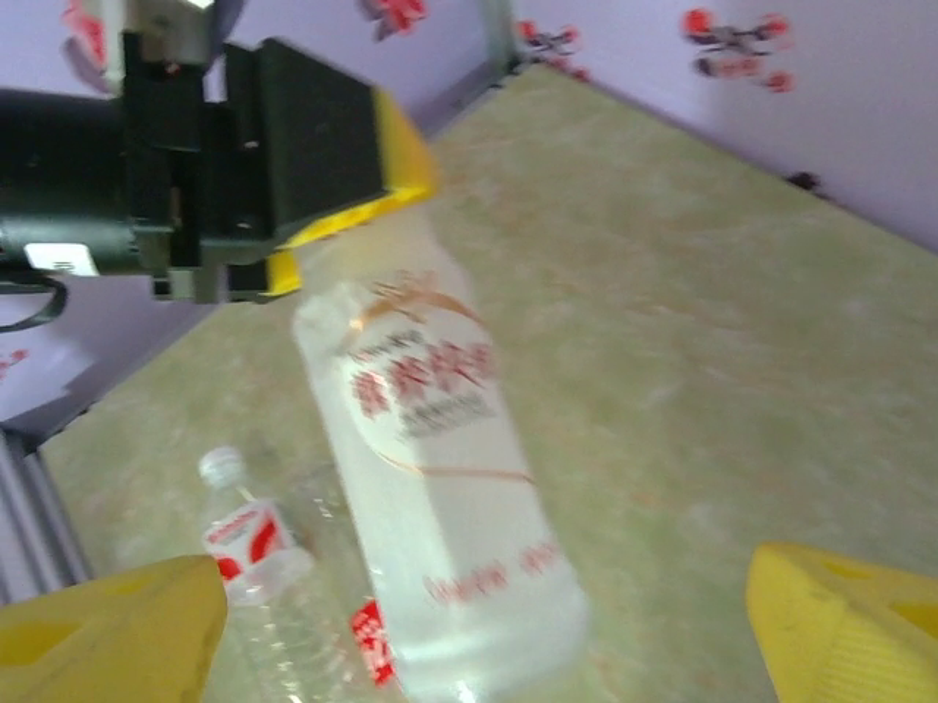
Along the viewing direction, how far away is the white bottle seen at (479, 593) in cm?
Roughly 16.6 centimetres.
which way in the cam pic up or down so the jaws face the white bottle seen at (479, 593)
Down.
